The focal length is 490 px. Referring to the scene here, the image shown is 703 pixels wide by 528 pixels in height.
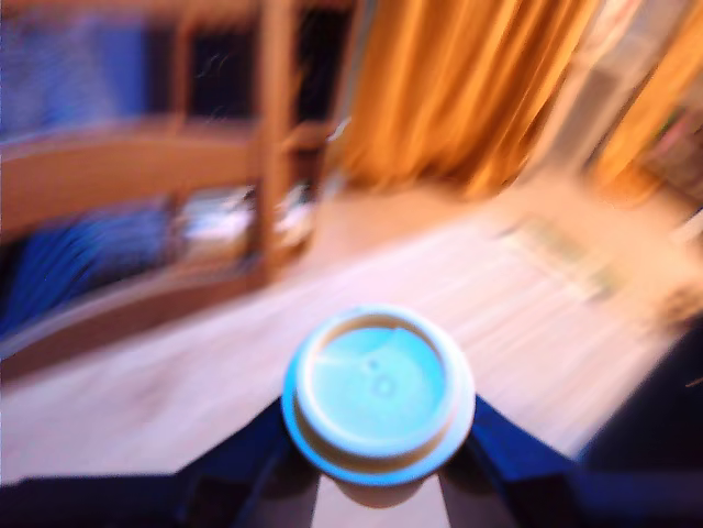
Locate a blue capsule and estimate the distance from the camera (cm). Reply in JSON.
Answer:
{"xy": [379, 395], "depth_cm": 9.0}

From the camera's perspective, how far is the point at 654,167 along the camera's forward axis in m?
2.512

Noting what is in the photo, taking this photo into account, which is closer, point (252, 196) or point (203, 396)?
point (203, 396)

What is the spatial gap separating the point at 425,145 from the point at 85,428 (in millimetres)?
1811

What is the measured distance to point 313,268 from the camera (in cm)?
145.1

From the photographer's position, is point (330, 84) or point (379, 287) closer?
point (379, 287)

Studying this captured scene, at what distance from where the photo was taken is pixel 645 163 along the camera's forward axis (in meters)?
2.501

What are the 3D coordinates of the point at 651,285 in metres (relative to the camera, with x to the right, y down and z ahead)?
(1.095, 0.065, 1.841)

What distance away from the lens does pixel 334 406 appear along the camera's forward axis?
0.088 meters

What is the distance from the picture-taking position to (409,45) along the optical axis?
143.2cm

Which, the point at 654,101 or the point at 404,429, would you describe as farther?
the point at 654,101

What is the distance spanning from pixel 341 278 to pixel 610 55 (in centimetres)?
224.1

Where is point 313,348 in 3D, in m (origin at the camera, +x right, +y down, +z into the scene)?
(-0.008, 0.015, 0.095)

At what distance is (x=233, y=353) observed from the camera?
259 millimetres

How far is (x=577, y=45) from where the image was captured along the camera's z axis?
1621 millimetres

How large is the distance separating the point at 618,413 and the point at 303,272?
1.242 metres

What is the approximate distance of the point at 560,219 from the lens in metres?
2.081

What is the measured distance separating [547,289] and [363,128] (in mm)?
1376
